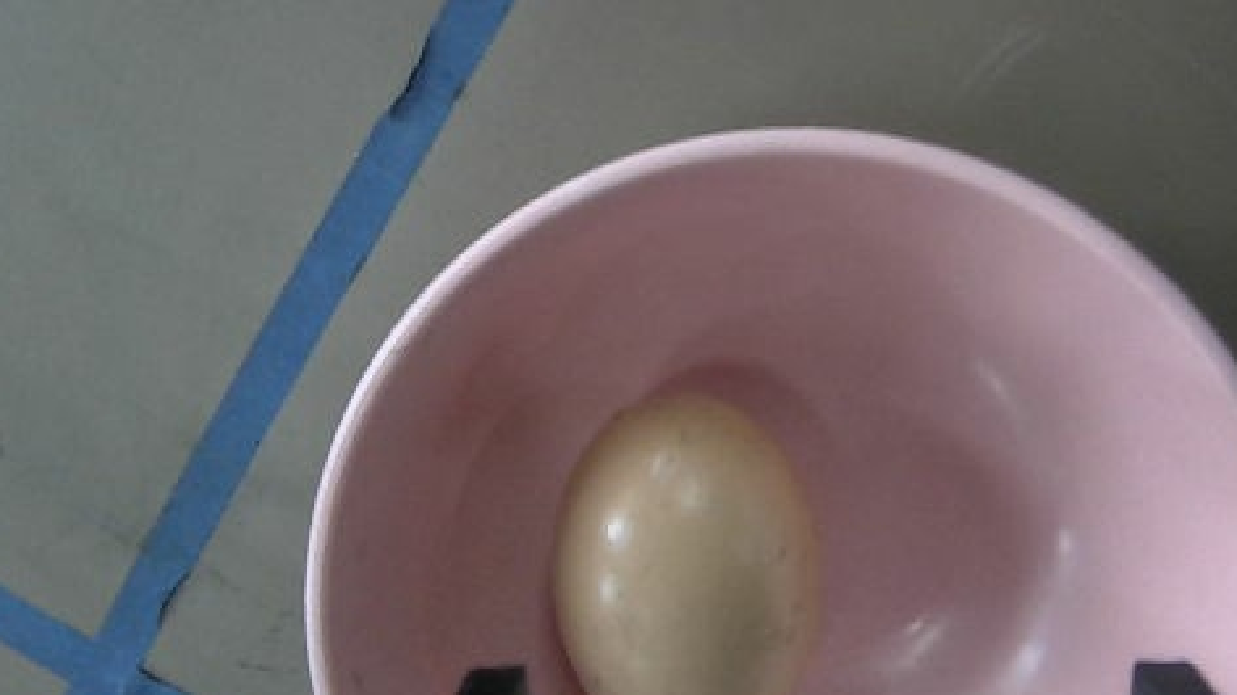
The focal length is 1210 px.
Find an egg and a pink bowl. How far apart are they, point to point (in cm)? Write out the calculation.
Egg: at (685, 536), depth ≈ 18.5 cm
Pink bowl: at (1052, 496), depth ≈ 19.9 cm
Gap across the image ≈ 6.0 cm
Depth gap = 19.9 - 18.5 = 1.4 cm
Straight-line distance = √(gap across the image² + depth gap²) = √(6.0² + 1.4²) = 6.2 cm
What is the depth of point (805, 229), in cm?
18.3
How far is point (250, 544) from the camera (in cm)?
22.5
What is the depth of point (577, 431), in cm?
20.8
